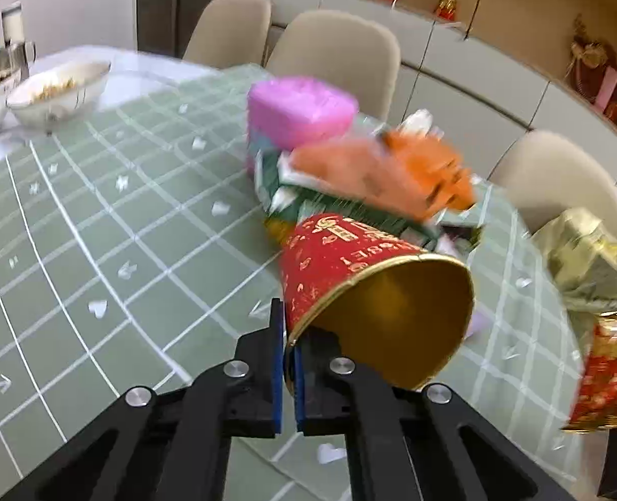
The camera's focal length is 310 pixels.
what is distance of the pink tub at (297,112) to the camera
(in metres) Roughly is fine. 0.22 metres.
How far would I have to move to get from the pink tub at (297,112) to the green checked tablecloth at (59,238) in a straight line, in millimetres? 225 millimetres.
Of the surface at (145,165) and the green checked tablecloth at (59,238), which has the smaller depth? The green checked tablecloth at (59,238).
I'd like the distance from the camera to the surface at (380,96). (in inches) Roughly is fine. 31 inches.
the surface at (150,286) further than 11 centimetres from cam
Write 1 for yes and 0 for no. 1
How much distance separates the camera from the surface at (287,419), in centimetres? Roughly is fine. 16 centimetres.
